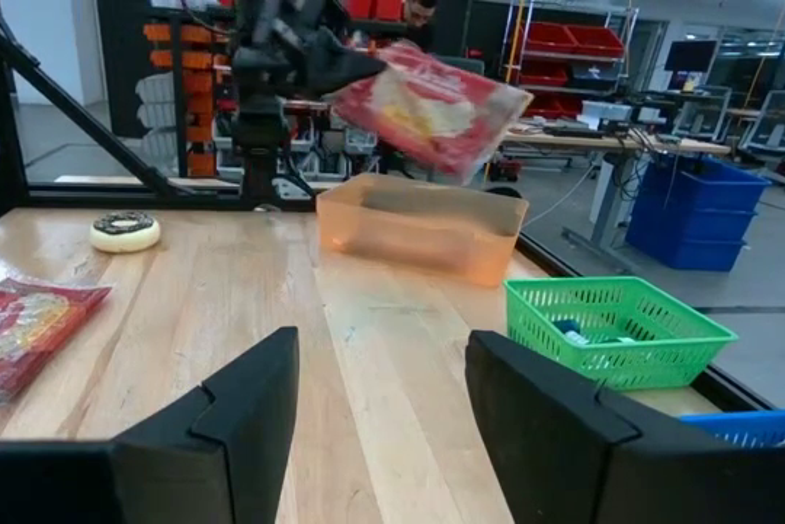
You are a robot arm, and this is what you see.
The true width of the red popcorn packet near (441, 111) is 9.2 cm.
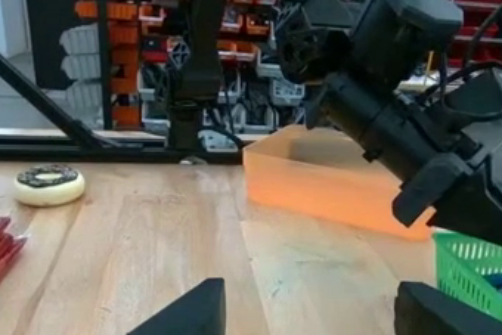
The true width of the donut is 8.1 cm.
